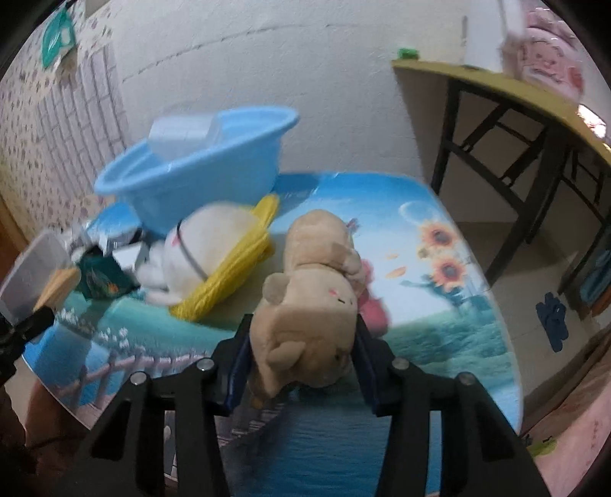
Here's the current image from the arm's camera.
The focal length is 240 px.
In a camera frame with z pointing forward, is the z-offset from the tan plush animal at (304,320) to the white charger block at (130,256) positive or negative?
positive
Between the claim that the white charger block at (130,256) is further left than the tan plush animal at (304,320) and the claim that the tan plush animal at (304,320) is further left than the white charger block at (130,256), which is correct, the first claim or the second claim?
the first claim
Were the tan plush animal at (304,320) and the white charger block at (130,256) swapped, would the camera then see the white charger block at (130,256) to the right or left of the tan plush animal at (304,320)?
right
